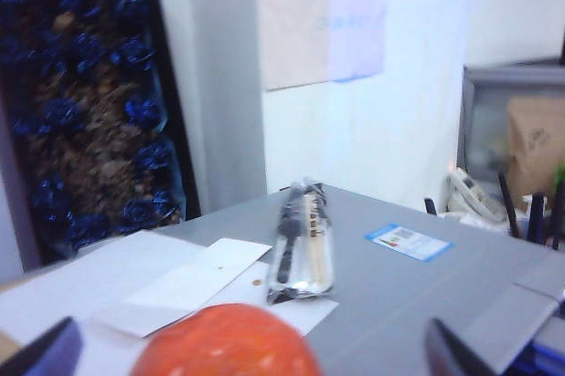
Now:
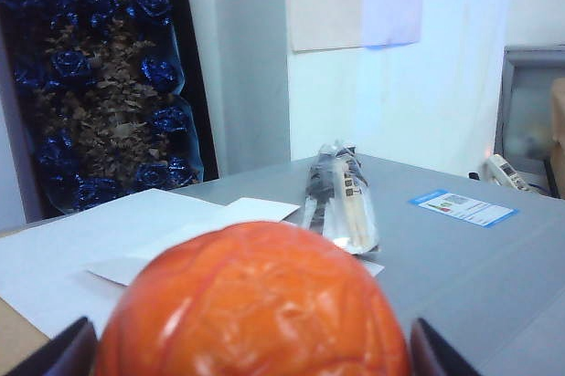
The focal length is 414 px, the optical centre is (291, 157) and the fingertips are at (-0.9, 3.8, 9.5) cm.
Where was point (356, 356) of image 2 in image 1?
out of view
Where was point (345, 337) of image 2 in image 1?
out of view
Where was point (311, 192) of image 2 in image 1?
[282, 231]
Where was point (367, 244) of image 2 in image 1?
[324, 285]
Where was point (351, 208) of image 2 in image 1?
[314, 249]
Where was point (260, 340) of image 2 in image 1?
out of view
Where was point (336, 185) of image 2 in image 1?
[303, 226]
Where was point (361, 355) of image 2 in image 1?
out of view
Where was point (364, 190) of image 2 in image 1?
[326, 230]
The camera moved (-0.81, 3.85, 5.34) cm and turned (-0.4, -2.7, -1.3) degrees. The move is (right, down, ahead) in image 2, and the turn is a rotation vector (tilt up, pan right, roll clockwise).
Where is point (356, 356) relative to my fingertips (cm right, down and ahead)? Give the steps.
Same point in image 1: out of view, so can't triangulate
Depth by eye ≈ 7.5 cm
Right of the camera = (x − centre x) × depth ÷ focal length = (356 − 291) × 7.5 ÷ 414 = 1.2 cm
Down from the camera = (y − centre y) × depth ÷ focal length = (356 − 157) × 7.5 ÷ 414 = 3.6 cm
From the fingertips = (right, down, depth) − fingertips = (1.2, 3.6, 7.5) − (-0.9, 3.8, 9.5) = (2.1, -0.2, -2.0) cm
Is that point where the fingertips would close? maybe
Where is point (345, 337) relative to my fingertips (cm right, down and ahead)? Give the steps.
Same point in image 1: out of view, so can't triangulate
Depth by eye ≈ 7.5 cm
Right of the camera = (x − centre x) × depth ÷ focal length = (345 − 291) × 7.5 ÷ 414 = 1.0 cm
Down from the camera = (y − centre y) × depth ÷ focal length = (337 − 157) × 7.5 ÷ 414 = 3.3 cm
From the fingertips = (right, down, depth) − fingertips = (1.0, 3.3, 7.5) − (-0.9, 3.8, 9.5) = (1.9, -0.5, -2.0) cm
Is that point where the fingertips would close? maybe
